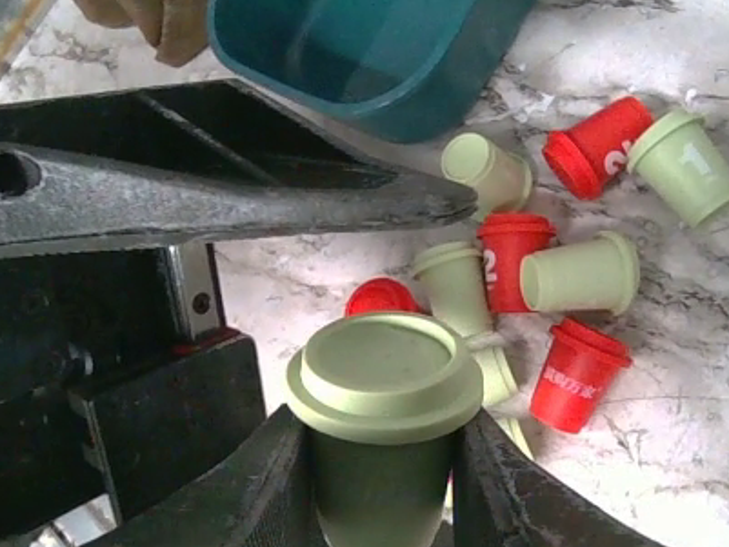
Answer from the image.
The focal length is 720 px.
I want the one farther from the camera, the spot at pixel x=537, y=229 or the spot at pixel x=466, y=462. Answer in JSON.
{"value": "spot at pixel x=537, y=229"}
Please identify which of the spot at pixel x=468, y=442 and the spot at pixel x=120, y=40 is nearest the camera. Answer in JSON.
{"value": "spot at pixel x=468, y=442"}
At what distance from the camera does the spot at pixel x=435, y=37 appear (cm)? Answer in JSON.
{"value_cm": 40.1}
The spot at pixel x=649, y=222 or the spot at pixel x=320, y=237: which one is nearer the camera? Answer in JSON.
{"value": "spot at pixel x=649, y=222"}
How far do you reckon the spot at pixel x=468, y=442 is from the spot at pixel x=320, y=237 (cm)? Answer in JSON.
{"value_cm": 29.8}
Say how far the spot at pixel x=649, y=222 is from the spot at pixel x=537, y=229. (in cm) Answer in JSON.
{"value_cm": 5.3}
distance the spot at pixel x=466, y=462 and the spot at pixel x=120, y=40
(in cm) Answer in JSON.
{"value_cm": 51.8}
